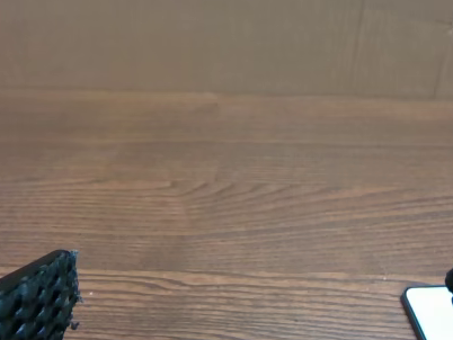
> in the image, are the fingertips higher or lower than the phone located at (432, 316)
Higher.
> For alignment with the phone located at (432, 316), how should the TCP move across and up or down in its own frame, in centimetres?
Right: 12.8 centimetres, down: 15.5 centimetres.
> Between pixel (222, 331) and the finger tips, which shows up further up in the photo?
The finger tips.
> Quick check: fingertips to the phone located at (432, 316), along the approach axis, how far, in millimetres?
About 108 millimetres.
